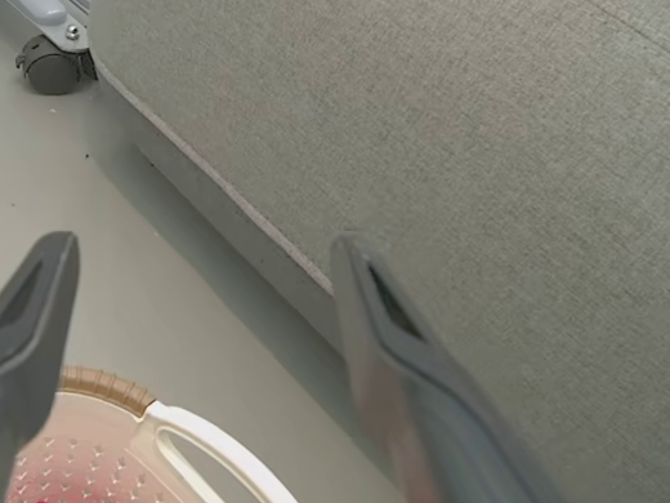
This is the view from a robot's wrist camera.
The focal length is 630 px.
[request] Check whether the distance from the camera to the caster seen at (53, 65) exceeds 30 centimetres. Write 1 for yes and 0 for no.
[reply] 1
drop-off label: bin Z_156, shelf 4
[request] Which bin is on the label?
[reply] Z_156
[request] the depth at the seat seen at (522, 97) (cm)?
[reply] Approx. 31.5 centimetres.
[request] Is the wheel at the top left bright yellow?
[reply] No, it's dark grey.
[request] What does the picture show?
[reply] Two gripper fingers above a plain floor, next to a large grey fabric-covered piece of furniture, with part of a basket at the bottom and a wheel at the top left.
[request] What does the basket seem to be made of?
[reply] Plastic.
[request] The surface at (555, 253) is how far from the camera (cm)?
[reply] Approx. 32.7 centimetres.
